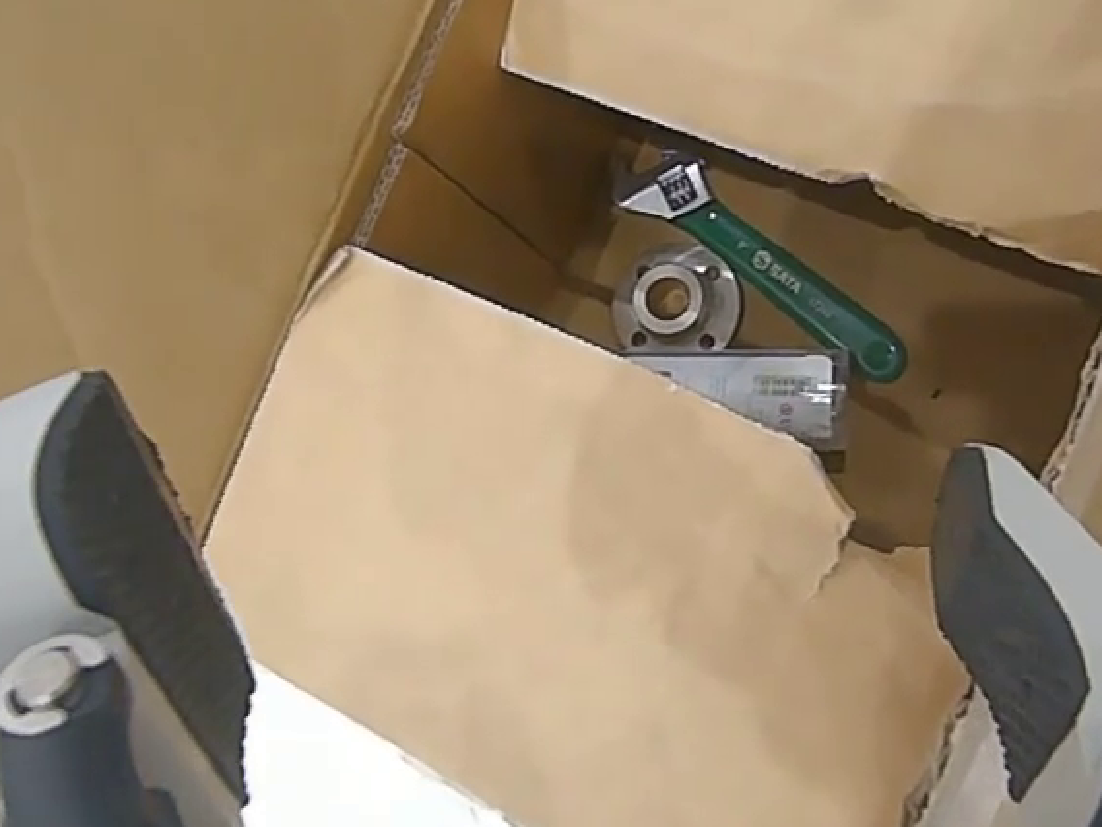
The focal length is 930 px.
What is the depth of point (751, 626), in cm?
22.2
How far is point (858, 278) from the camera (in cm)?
38.3
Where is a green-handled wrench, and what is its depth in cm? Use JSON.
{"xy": [678, 193], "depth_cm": 39.6}
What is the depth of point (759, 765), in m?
0.220
